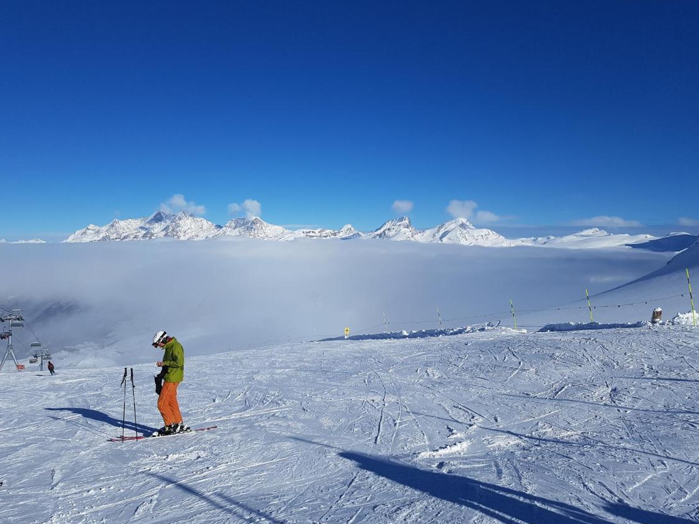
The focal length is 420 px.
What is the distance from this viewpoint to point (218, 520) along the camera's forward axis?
4713 mm

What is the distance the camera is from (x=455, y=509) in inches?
184

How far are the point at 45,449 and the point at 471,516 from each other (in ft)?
24.6

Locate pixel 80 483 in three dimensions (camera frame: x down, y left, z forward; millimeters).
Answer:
(3182, 3853, 6003)

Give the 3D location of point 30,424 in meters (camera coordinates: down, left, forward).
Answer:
(3.67, 7.19, 9.40)

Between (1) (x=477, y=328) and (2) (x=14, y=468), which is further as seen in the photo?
(1) (x=477, y=328)

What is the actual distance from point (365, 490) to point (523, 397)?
545 cm

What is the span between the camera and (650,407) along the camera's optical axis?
26.1ft

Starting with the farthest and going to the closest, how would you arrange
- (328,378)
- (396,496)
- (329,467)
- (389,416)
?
(328,378)
(389,416)
(329,467)
(396,496)

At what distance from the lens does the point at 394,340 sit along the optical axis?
22134 millimetres

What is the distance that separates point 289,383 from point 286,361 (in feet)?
14.3

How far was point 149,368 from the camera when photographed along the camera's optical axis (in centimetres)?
1785

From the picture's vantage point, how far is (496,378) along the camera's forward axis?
11243 mm

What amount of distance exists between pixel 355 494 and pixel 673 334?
1345 cm

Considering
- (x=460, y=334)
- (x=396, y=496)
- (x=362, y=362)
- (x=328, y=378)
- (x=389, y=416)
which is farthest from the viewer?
(x=460, y=334)

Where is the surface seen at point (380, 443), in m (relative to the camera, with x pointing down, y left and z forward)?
(3.04, -0.51, 7.07)

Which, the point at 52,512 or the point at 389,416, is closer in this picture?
the point at 52,512

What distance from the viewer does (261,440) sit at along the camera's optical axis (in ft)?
24.7

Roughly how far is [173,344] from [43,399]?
7.03 meters

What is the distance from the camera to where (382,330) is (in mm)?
74661

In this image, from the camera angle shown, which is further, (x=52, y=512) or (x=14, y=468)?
(x=14, y=468)

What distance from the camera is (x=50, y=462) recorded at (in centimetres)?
692

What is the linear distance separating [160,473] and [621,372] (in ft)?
34.6
